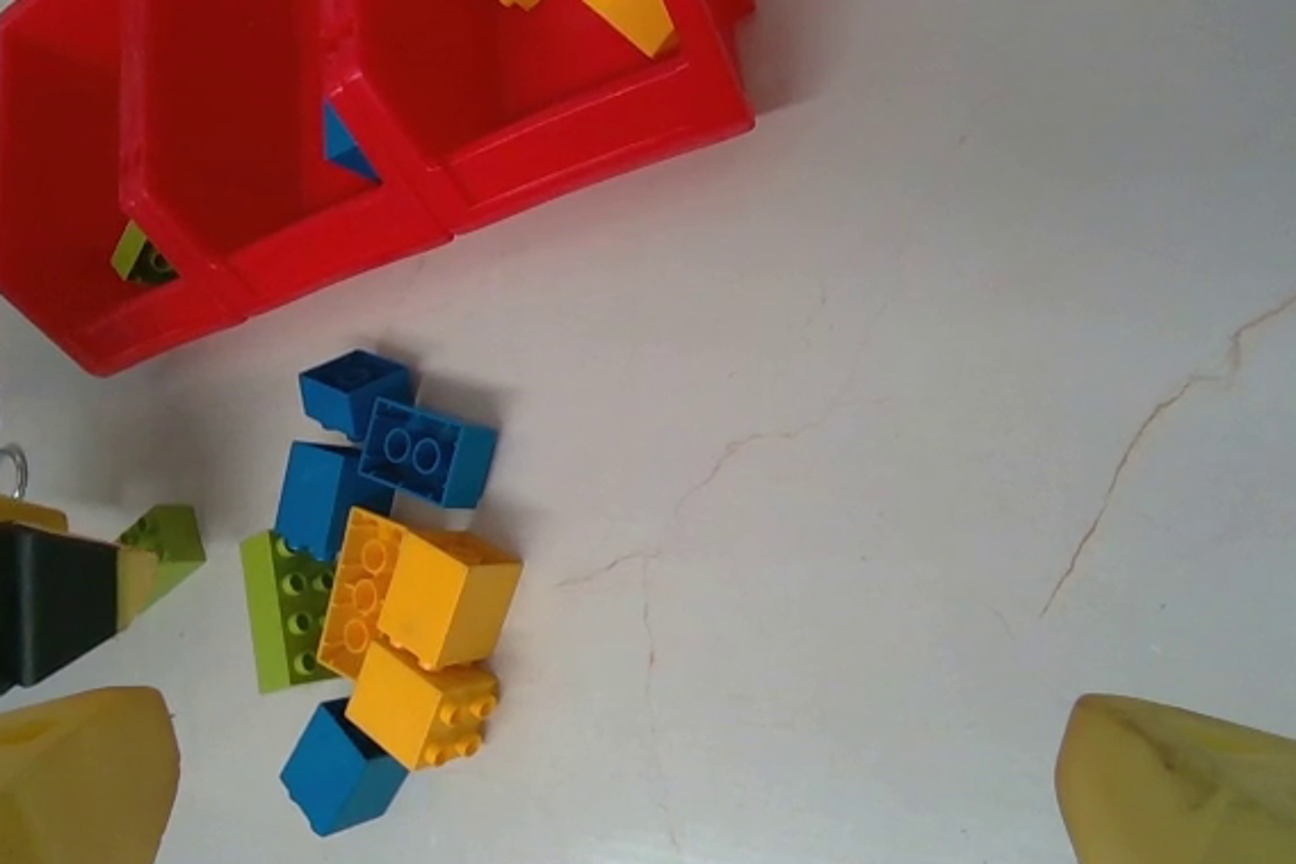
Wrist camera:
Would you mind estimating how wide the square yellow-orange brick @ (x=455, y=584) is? 0.042 metres
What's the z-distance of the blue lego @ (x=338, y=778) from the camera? 0.328 metres
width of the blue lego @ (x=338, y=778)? 0.044 metres
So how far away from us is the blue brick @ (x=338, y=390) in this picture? 0.347 metres
